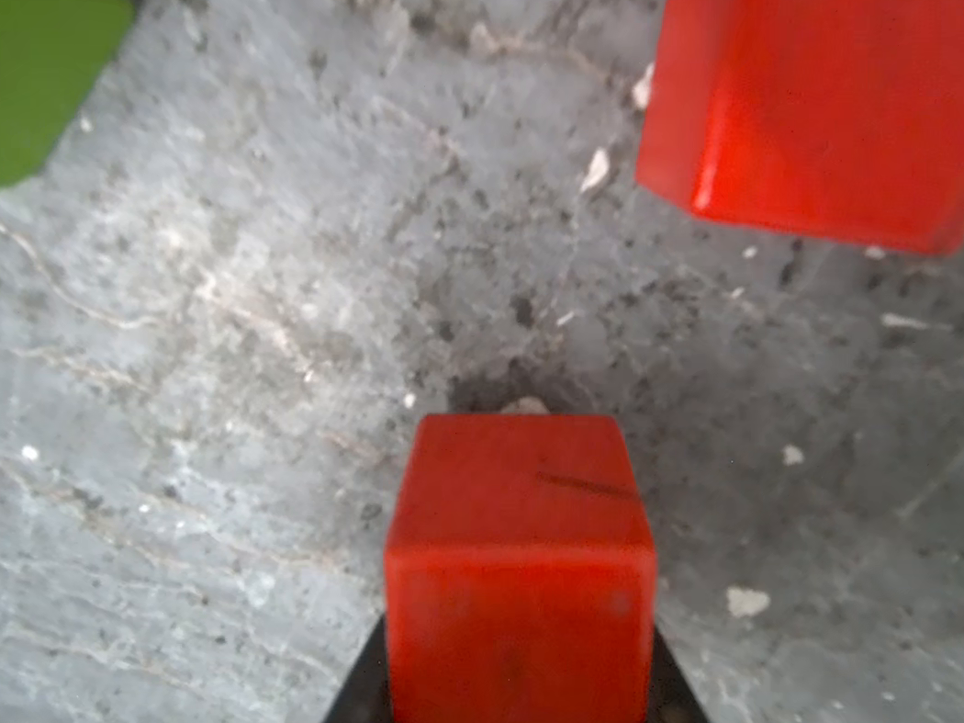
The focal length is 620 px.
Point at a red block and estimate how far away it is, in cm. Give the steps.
Position in the image: (519, 534)
Edges: (387, 626), (653, 626)
Size in pixels = 653 - 387 = 266 px
True size: about 2.9 cm
Distance = focal length * true size / size in pixels = 620 * 2.9 / 266 = 6.8 cm
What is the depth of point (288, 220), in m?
0.090
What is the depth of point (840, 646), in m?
0.112
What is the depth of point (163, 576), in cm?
10.4
